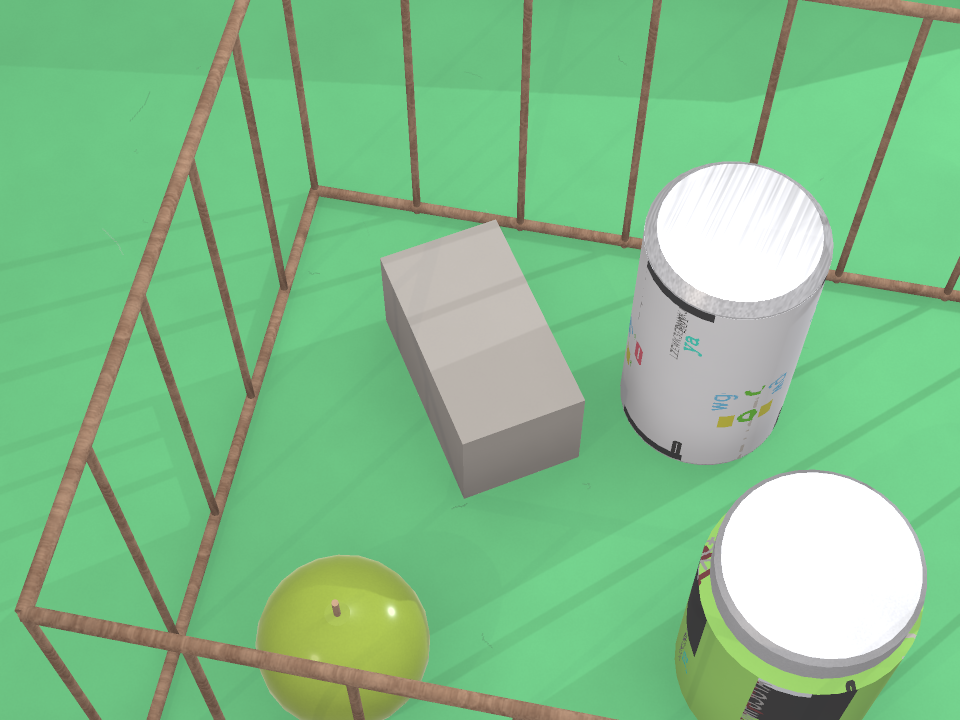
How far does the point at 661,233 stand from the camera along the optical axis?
1.857ft

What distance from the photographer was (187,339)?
686 mm

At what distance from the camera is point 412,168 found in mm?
689

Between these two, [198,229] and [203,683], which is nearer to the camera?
[203,683]

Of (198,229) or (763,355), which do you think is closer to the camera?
(763,355)

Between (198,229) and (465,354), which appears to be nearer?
(465,354)

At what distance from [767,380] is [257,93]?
0.289m

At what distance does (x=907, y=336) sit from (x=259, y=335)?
273 millimetres

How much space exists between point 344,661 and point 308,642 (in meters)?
0.014

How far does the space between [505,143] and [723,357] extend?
0.660 feet

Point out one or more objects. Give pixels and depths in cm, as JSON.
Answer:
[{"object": "jar", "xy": [801, 602], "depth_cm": 51.9}, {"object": "block", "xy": [482, 358], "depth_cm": 62.6}]

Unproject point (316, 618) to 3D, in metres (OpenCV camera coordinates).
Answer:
(-0.057, 0.090, 0.565)

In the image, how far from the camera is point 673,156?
73.3cm

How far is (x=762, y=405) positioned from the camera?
618 millimetres

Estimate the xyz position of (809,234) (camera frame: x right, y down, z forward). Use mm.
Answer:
(114, -44, 566)

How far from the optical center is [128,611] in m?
0.627

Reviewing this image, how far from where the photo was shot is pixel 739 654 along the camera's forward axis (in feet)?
1.738

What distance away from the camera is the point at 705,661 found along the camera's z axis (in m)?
0.557
